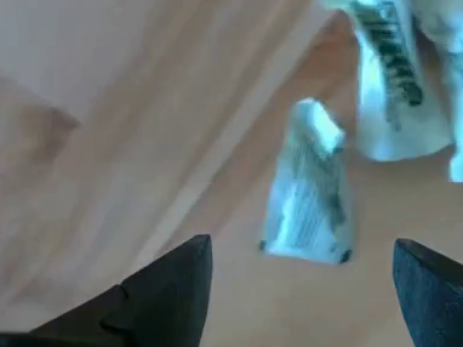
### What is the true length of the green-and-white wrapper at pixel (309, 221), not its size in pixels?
4.9 centimeters

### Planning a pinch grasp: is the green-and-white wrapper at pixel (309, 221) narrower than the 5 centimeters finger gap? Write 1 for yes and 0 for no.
1

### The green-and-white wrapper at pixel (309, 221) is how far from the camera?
12.8 centimeters

